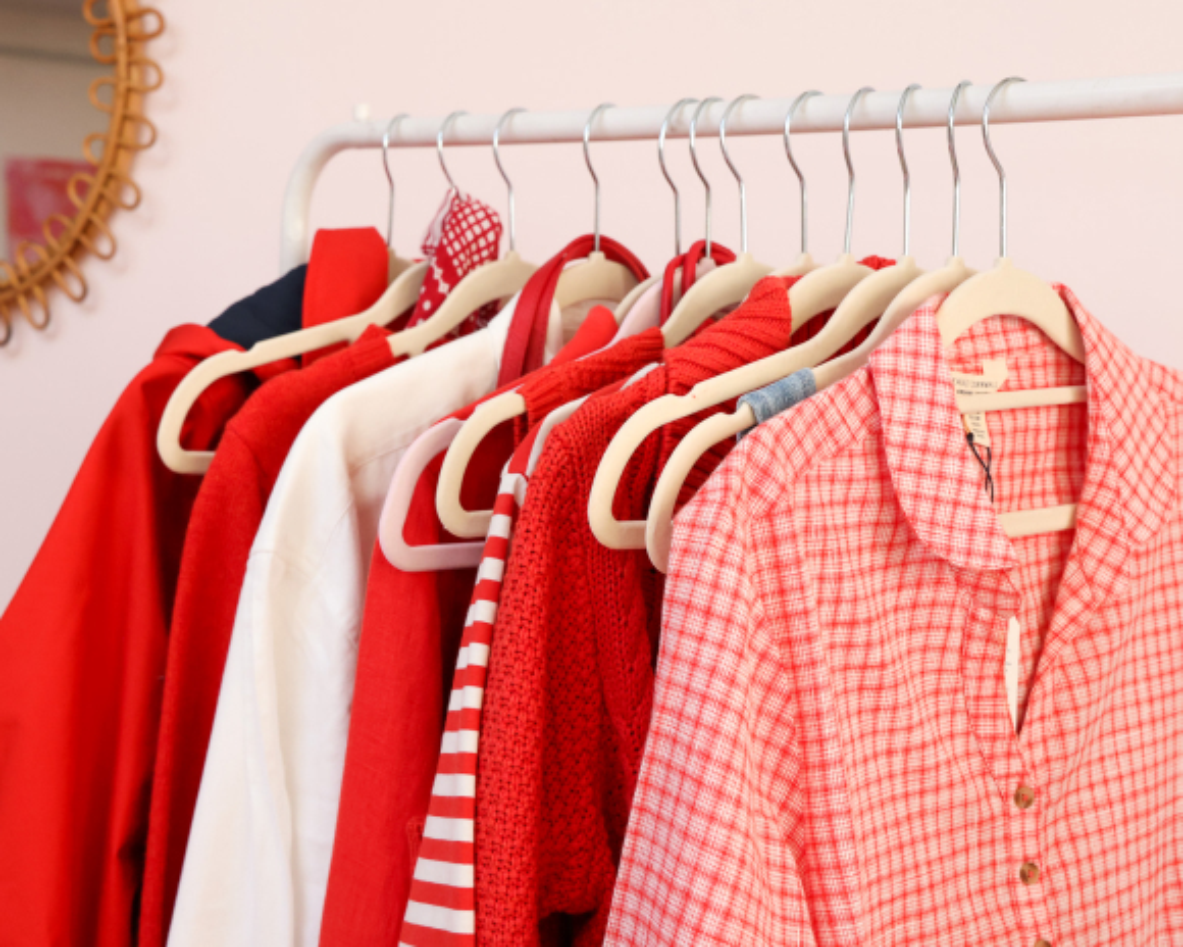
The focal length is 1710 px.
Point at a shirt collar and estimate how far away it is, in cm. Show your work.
Position in the image: (957, 472)
Edge pixels: (884, 431), (1173, 456)
Apparent span = √((1173 − 884)² + (456 − 431)²) = 290 px
Real span ≈ 16.0 cm
Depth = focal length × real span ÷ apparent span = 1710 × 16.0 ÷ 290 = 94.3 cm
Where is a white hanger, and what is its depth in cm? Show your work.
Position in the image: (825, 372)
Edge pixels: (645, 543), (967, 82)
Apparent span = √((967 − 645)² + (543 − 82)²) = 562 px
Real span ≈ 30.7 cm
Depth = focal length × real span ÷ apparent span = 1710 × 30.7 ÷ 562 = 93.4 cm
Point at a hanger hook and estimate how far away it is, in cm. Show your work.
Position in the image: (996, 160)
Edge pixels: (994, 86), (1002, 258)
Apparent span = √((1002 − 994)² + (258 − 86)²) = 172 px
Real span ≈ 10.4 cm
Depth = focal length × real span ÷ apparent span = 1710 × 10.4 ÷ 172 = 103.4 cm
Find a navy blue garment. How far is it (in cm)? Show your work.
Position in the image: (266, 311)
Edge pixels: (223, 337), (306, 274)
Apparent span = √((306 − 223)² + (337 − 274)²) = 104 px
Real span ≈ 8.1 cm
Depth = focal length × real span ÷ apparent span = 1710 × 8.1 ÷ 104 = 133.2 cm
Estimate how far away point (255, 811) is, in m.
1.053
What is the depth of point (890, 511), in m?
0.962
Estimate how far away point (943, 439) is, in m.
0.940
